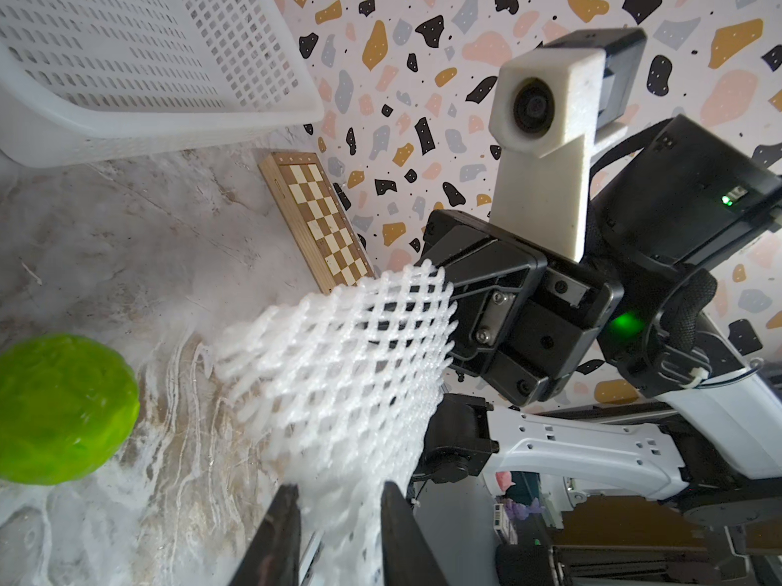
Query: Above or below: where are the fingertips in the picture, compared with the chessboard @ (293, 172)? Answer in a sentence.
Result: In the picture, the fingertips are below the chessboard @ (293, 172).
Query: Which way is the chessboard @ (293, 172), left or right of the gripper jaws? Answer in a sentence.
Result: Relative to my fingers, the chessboard @ (293, 172) is on my left.
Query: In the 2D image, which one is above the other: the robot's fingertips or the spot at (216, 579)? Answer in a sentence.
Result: The robot's fingertips appear above the spot at (216, 579) in the 2D image.
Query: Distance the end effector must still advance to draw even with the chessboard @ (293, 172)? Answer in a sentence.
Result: Looking down the gripper's axis, the fingertips are behind the chessboard @ (293, 172) by 42.6 cm.
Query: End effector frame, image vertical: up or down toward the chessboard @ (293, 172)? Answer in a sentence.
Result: In the camera picture, the jaws need to travel toward the chessboard @ (293, 172) by going up.
